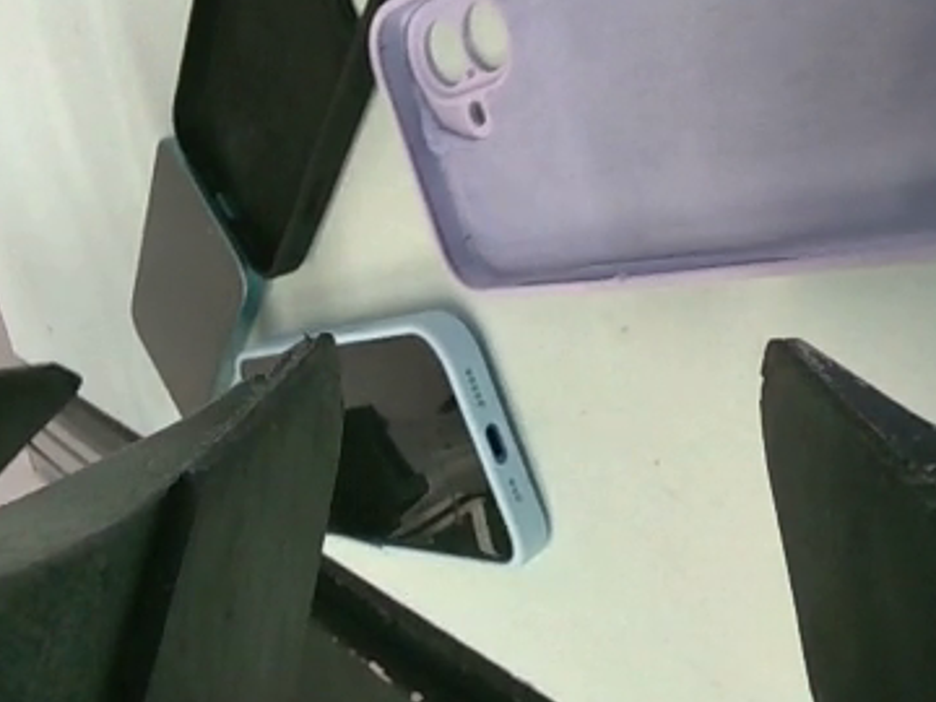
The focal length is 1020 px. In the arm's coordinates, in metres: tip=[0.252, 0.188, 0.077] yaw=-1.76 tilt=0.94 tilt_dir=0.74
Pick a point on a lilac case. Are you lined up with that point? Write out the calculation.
Lilac case: at (760, 66)
Where the gripper would land if it went straight down: (791, 250)
Gap right in the picture ≈ -0.010 m
Gap up in the picture ≈ 0.033 m
Picture right, in the arm's axes = (cos(yaw), sin(yaw)) = (cos(-1.76), sin(-1.76)) = (-0.188, -0.982)
Picture up, in the arm's axes = (-sin(yaw), cos(yaw)) = (0.982, -0.188)
Move = gap right × picture right + gap up × picture up = -0.010 × (-0.188, -0.982) + 0.033 × (0.982, -0.188) = (0.034, 0.004) m
New position = tip + move = (0.252, 0.188) + (0.034, 0.004) = (0.286, 0.192) m
Length of the move = √(0.034² + 0.004²) = 0.034 m
Lined up (within 0.02 m)? 0.034 ≥ 0.02, so no
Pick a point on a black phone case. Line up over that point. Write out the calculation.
Black phone case: at (274, 71)
Where the gripper would land if it went straight down: (791, 250)
Gap right in the picture ≈ -0.185 m
Gap up in the picture ≈ 0.004 m
Picture right, in the arm's axes = (cos(yaw), sin(yaw)) = (cos(-1.76), sin(-1.76)) = (-0.188, -0.982)
Picture up, in the arm's axes = (-sin(yaw), cos(yaw)) = (0.982, -0.188)
Move = gap right × picture right + gap up × picture up = -0.185 × (-0.188, -0.982) + 0.004 × (0.982, -0.188) = (0.039, 0.181) m
New position = tip + move = (0.252, 0.188) + (0.039, 0.181) = (0.291, 0.369) m
Length of the move = √(0.039² + 0.181²) = 0.185 m
Already lined up (within 0.02 m)? 0.185 ≥ 0.02, so no
